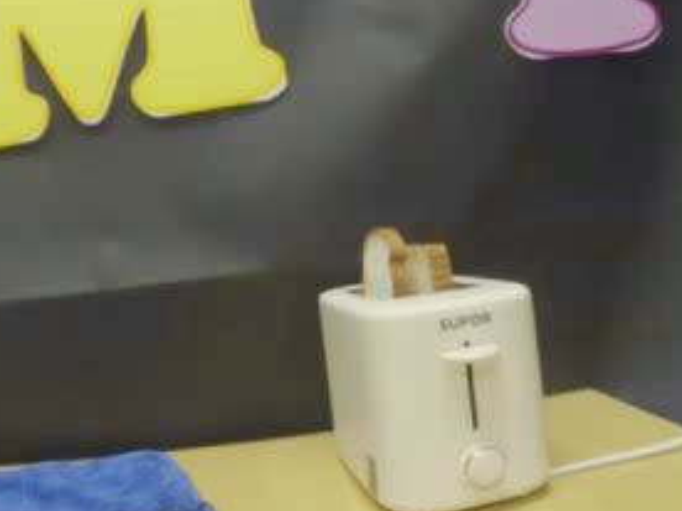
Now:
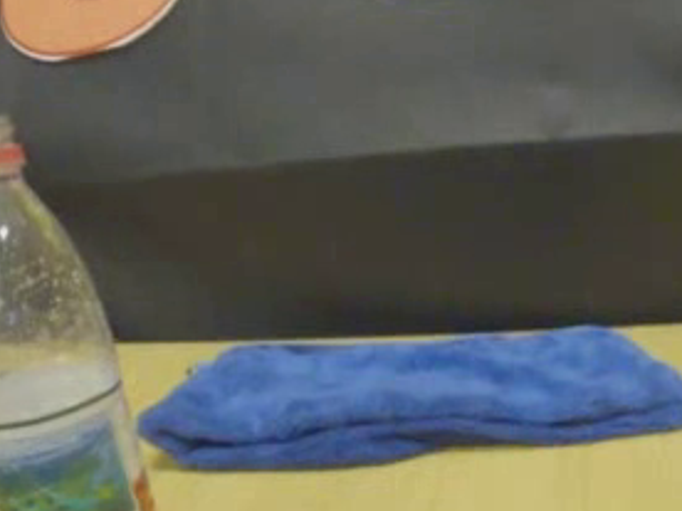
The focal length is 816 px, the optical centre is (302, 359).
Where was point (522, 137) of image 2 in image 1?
[77, 285]
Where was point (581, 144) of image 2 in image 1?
[128, 289]
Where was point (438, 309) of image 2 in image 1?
[18, 441]
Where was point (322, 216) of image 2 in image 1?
out of view
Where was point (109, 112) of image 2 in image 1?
out of view
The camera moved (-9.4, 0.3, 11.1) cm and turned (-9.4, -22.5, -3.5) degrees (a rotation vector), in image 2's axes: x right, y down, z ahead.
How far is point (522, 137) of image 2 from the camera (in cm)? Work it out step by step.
Same point in image 1: (77, 285)
Lens distortion: too large to triangulate
Depth by eye: about 68.2 cm
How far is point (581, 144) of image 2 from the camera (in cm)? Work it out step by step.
Same point in image 1: (128, 289)
Lens distortion: too large to triangulate
Depth by eye: about 66.1 cm
